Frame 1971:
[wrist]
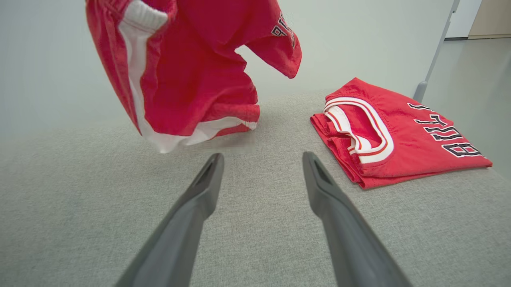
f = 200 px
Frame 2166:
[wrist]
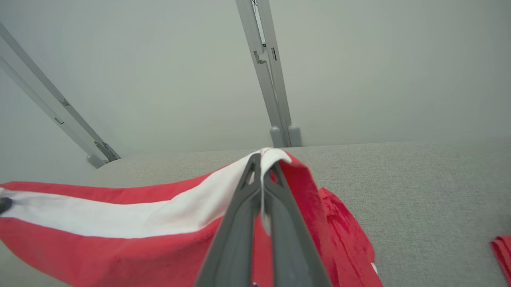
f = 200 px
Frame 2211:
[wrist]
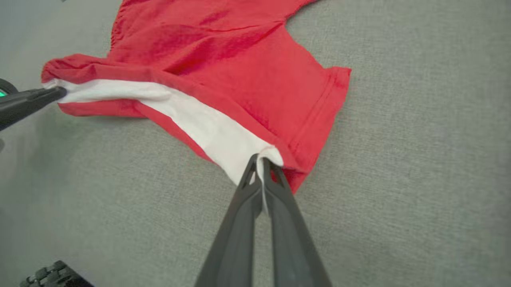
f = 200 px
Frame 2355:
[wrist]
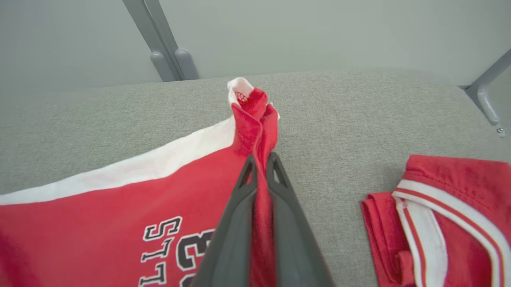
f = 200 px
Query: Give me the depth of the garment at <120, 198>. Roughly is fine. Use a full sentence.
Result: The camera sees the garment at <120, 198> at a depth of 0.15 m.
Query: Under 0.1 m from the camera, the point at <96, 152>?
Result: nope
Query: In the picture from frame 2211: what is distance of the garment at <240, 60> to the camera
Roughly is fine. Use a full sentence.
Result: From the lens, the garment at <240, 60> is about 0.21 m away.
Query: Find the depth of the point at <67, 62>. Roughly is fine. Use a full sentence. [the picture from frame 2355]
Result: Relative to the camera, the point at <67, 62> sits at a depth of 0.53 m.
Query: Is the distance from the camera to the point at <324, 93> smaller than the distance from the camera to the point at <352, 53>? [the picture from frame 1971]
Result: yep
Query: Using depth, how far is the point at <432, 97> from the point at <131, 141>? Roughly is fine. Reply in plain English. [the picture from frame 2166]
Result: Straight-line distance, the point at <432, 97> to the point at <131, 141>: 1.23 m.
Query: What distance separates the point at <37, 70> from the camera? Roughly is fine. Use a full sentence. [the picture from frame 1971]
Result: From the lens, the point at <37, 70> is about 0.63 m away.
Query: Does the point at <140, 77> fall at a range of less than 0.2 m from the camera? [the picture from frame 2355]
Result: nope
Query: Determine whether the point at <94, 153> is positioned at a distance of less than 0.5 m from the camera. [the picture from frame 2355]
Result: yep
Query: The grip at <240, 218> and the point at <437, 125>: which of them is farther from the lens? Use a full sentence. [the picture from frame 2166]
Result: Of the two, the grip at <240, 218> and the point at <437, 125>, the farther is the point at <437, 125>.
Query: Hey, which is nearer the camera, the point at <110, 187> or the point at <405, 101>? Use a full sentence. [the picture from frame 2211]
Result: Of the point at <110, 187> and the point at <405, 101>, nearest the camera position is the point at <405, 101>.
